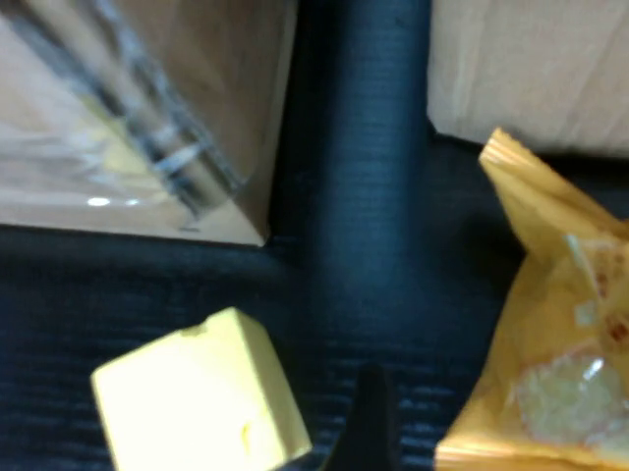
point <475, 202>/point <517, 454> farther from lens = Point <475, 202>.
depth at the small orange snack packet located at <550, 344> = 13.6 cm.
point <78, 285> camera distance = 19.0 cm.
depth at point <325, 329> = 17.6 cm.
